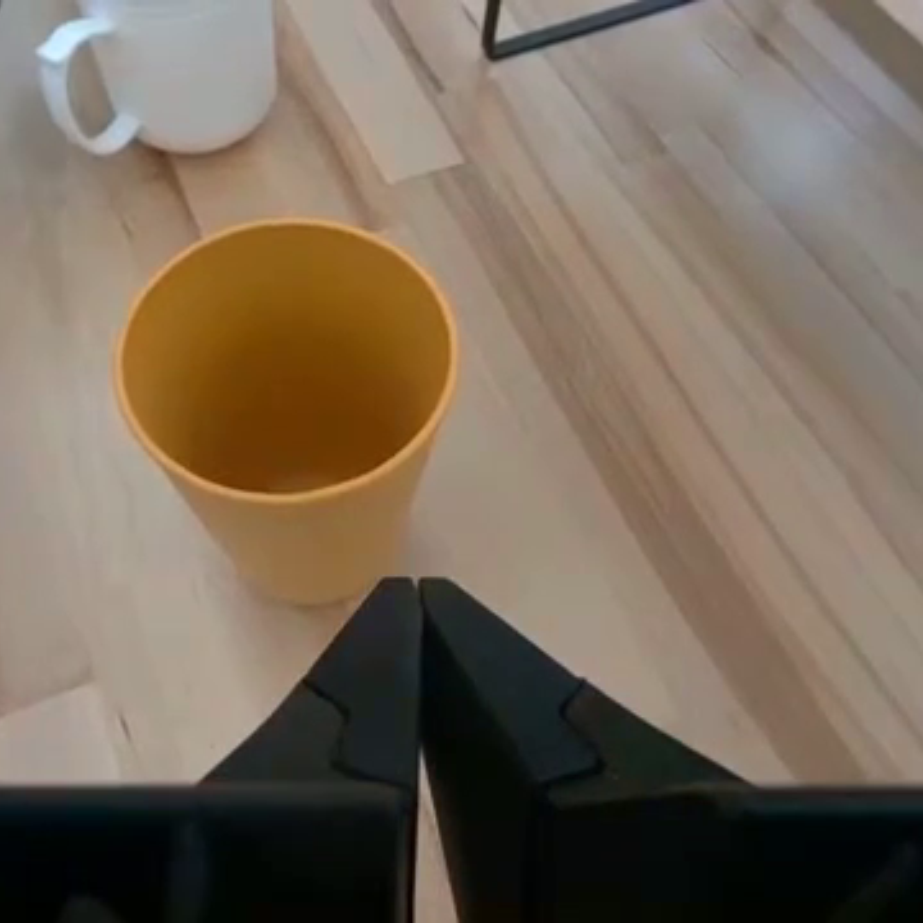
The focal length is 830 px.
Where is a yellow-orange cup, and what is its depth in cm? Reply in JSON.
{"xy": [283, 396], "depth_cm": 27.4}
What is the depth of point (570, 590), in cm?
30.7
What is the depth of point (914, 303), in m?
0.369
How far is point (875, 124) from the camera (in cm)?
42.1
